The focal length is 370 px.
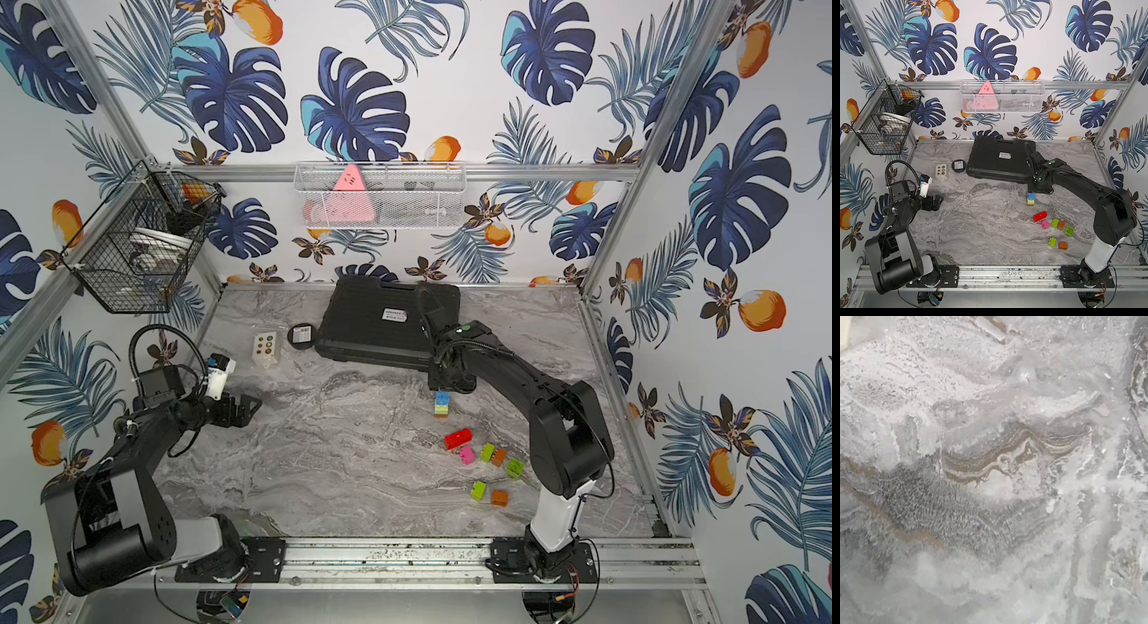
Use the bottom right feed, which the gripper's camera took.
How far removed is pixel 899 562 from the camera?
0.550ft

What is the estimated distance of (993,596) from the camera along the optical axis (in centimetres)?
17.8

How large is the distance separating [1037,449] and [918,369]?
76mm

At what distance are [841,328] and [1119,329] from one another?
6.57 inches

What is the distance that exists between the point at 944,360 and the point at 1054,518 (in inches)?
3.85

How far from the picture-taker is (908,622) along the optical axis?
0.536ft

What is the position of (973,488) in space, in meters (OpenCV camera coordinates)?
(-0.012, 0.008, 0.187)

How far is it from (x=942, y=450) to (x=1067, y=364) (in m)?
0.091

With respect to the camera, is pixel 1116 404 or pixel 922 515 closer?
pixel 922 515

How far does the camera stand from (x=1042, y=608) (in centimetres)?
18.4

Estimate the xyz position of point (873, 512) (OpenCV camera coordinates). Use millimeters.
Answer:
(-58, 19, 169)

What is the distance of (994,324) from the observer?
21.4 cm

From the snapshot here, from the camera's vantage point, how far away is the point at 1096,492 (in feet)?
0.680

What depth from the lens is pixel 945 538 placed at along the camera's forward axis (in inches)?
6.96

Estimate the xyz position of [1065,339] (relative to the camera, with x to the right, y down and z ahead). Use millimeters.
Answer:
(40, -74, 226)

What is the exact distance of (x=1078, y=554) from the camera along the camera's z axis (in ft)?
0.643

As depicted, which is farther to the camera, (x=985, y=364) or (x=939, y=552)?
(x=985, y=364)

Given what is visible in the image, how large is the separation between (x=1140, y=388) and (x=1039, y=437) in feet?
0.239

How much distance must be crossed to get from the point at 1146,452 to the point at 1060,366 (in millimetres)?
66

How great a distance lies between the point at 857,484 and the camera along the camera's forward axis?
169 millimetres
